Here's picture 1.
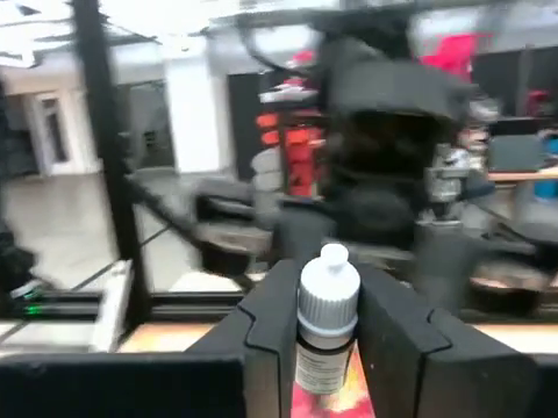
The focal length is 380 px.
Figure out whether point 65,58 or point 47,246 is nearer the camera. Point 47,246
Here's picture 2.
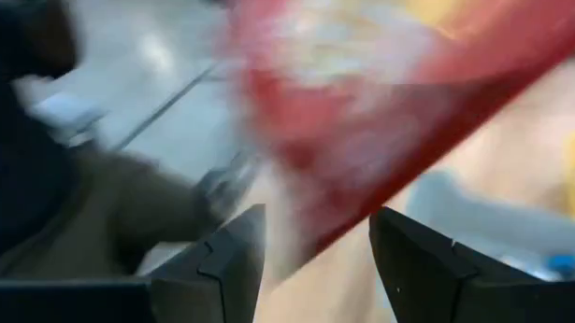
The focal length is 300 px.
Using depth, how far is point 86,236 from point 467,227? About 626 mm
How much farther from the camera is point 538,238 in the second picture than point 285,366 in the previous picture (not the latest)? 190 mm
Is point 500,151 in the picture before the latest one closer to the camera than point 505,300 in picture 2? No
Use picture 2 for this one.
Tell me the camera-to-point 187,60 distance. About 2752 mm
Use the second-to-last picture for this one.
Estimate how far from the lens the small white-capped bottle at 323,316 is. About 88 mm
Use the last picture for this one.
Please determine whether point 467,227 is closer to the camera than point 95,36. Yes
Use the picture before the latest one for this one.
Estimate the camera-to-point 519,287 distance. About 183 mm
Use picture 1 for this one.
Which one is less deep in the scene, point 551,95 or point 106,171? Point 106,171
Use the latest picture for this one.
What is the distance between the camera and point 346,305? About 269 mm
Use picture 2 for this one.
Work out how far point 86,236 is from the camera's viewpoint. About 567 mm
